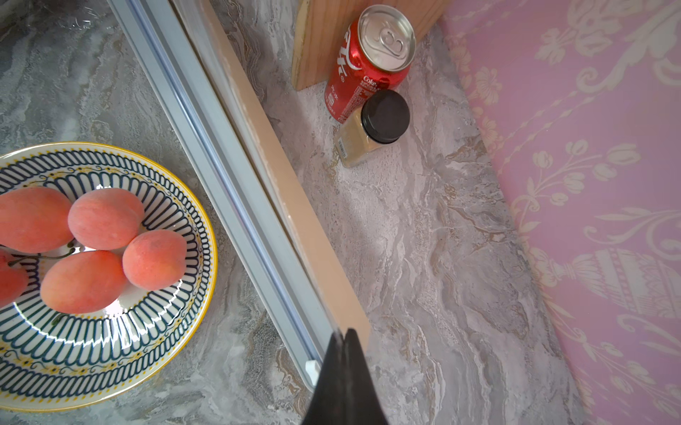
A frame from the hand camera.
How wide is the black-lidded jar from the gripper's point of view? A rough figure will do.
4 centimetres
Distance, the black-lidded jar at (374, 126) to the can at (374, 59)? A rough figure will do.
5 centimetres
